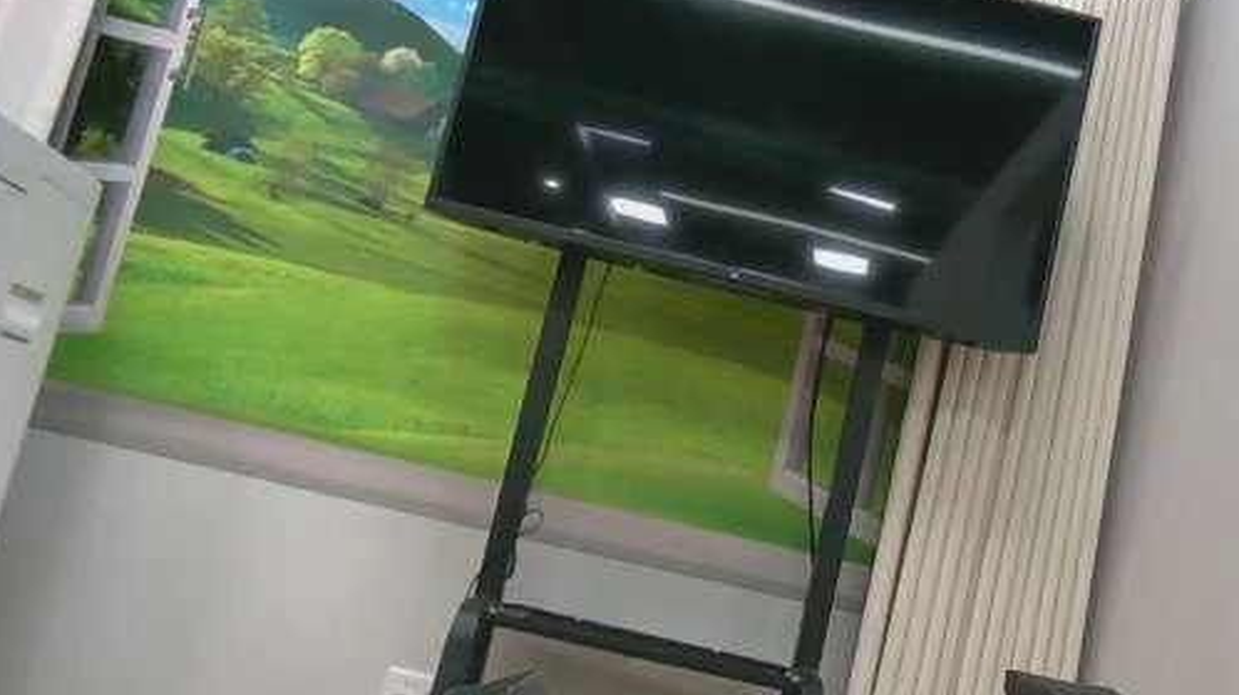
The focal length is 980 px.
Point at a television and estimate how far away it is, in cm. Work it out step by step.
Location: (738, 110)
Edge pixels: (471, 43), (1066, 192)
Size in pixels = √((1066 - 471)² + (192 - 43)²) = 613 px
Real size ≈ 93.9 cm
Depth = focal length · real size / size in pixels = 980 · 93.9 / 613 = 150.1 cm
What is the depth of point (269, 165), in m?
1.659
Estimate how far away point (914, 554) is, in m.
1.570
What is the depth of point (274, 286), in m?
1.644
